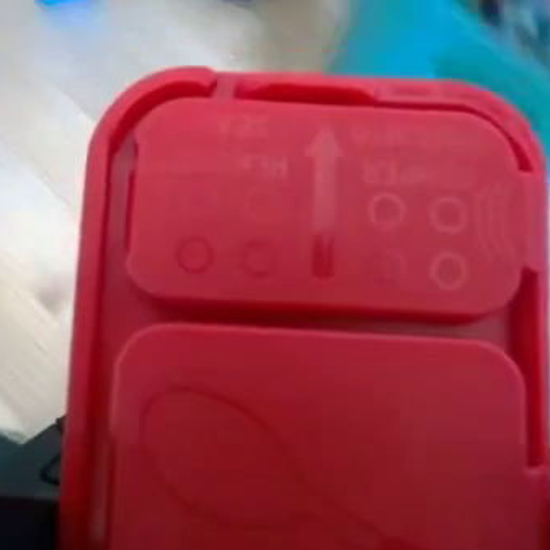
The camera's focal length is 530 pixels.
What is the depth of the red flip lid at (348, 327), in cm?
5.2
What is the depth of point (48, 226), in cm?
29.2
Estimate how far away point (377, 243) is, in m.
0.050
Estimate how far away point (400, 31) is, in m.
0.252
